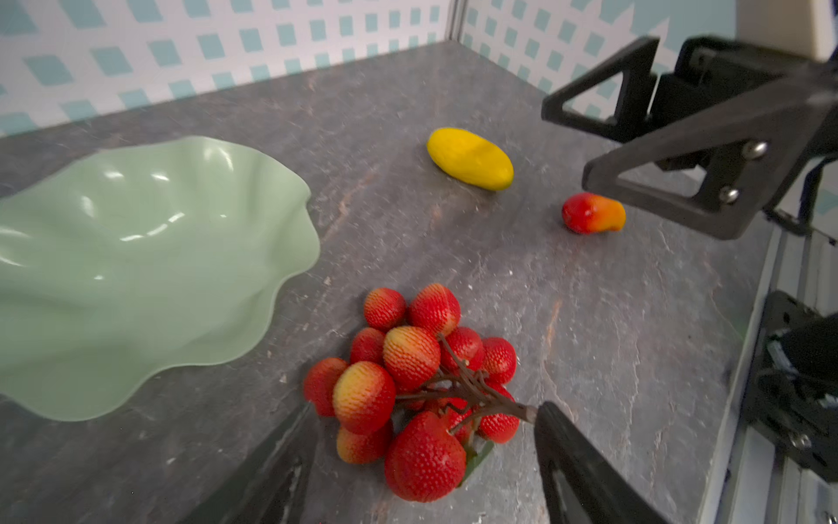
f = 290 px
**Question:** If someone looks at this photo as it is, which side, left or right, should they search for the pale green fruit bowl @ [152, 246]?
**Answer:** left

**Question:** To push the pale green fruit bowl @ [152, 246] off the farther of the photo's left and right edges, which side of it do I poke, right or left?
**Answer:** left

